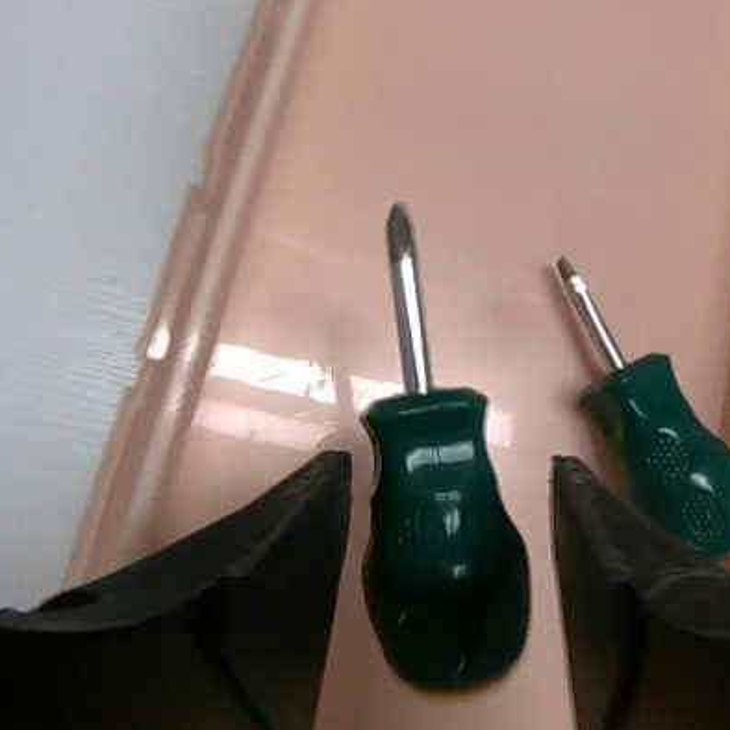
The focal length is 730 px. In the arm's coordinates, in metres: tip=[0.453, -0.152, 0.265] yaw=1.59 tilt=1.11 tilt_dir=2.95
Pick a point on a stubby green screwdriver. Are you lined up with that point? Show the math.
Stubby green screwdriver: pixel (441, 538)
Where the gripper would land if lowered straight down: (447, 470)
Offset right in the image ≈ -0.003 m
Offset up in the image ≈ -0.014 m
Image right, in the arm's axes = (cos(yaw), sin(yaw)) = (cos(1.59), sin(1.59)) = (-0.019, 1.000)
Image up, in the arm's axes = (-sin(yaw), cos(yaw)) = (-1.000, -0.019)
Move = offset right * image right + offset up * image up = -0.003 * (-0.019, 1.000) + (-0.014) * (-1.000, -0.019) = (0.014, -0.003) m
New position = tip + move = (0.453, -0.152) + (0.014, -0.003) = (0.467, -0.155) m
Distance to move = sqrt(0.014^2 + (-0.003)^2) = 0.014 m
Lined up (within 0.02 m)? 0.014 < 0.02, so yes
